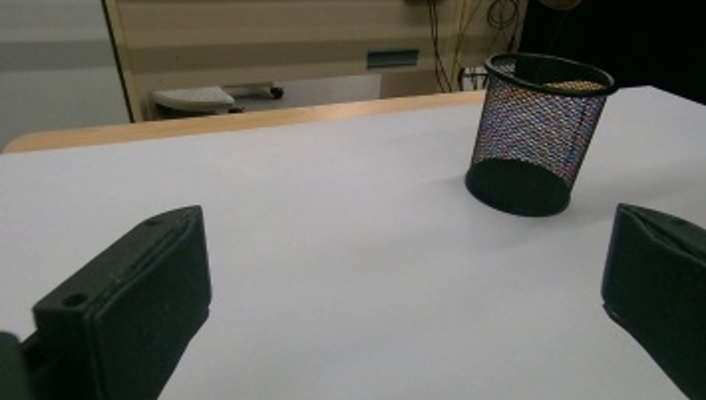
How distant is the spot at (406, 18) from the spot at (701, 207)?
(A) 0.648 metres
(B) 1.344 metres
B
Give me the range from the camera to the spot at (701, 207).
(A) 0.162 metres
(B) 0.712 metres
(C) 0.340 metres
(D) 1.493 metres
C
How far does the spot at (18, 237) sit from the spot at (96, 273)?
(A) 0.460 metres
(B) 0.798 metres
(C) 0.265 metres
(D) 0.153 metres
C
